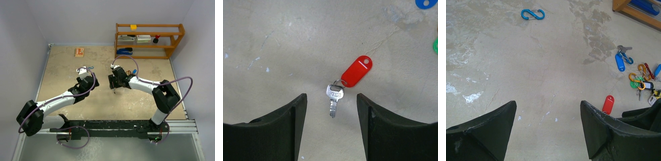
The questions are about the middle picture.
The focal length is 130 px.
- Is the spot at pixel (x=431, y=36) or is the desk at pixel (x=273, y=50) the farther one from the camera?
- the desk at pixel (x=273, y=50)
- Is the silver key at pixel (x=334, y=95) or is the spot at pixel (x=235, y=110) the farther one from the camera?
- the spot at pixel (x=235, y=110)
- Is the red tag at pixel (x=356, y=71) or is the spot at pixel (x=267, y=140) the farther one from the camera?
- the red tag at pixel (x=356, y=71)
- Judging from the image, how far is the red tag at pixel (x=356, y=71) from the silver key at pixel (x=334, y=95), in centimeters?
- 4.7 centimeters
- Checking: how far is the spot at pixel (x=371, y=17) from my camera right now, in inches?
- 6.1 inches
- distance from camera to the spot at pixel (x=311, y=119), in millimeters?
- 209 millimeters
